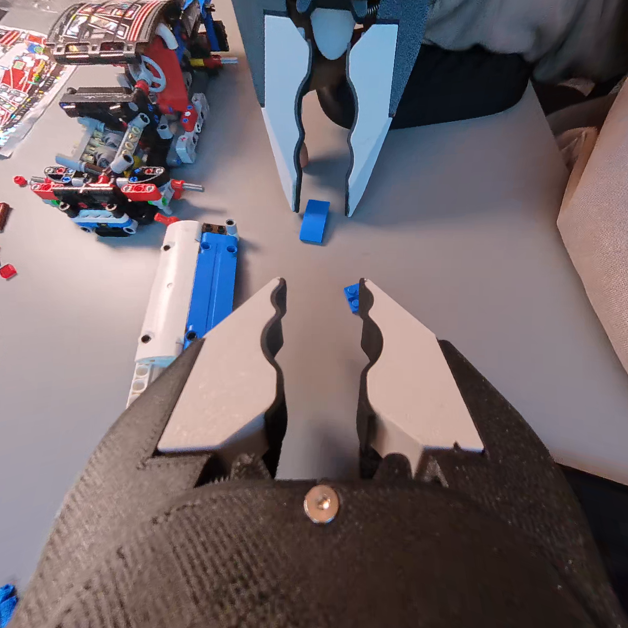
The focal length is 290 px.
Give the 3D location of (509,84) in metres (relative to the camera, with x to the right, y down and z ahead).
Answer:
(0.166, -0.195, 0.233)

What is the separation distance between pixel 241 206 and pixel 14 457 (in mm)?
202

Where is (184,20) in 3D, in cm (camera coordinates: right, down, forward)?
(-9.8, -22.3, 21.6)

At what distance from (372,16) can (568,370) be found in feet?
0.73

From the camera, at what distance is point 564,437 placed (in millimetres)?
147

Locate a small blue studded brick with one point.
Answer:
[353, 298]

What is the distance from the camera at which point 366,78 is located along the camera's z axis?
15.7cm

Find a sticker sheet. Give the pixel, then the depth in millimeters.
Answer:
[16, 85], 283 millimeters

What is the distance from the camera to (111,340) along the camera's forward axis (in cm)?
18.6

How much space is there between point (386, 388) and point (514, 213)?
0.660 feet

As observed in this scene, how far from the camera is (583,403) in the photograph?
0.501 ft

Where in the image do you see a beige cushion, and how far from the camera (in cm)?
(621, 262), 14.8 cm

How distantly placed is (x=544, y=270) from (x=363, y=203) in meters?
0.13

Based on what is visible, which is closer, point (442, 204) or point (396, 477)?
point (396, 477)

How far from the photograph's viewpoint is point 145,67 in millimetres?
207

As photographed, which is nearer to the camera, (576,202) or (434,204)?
(576,202)

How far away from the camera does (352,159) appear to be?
0.18m

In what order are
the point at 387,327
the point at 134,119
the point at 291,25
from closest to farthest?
the point at 387,327 → the point at 291,25 → the point at 134,119

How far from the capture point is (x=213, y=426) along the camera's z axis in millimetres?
68

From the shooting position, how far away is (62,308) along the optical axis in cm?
19.7
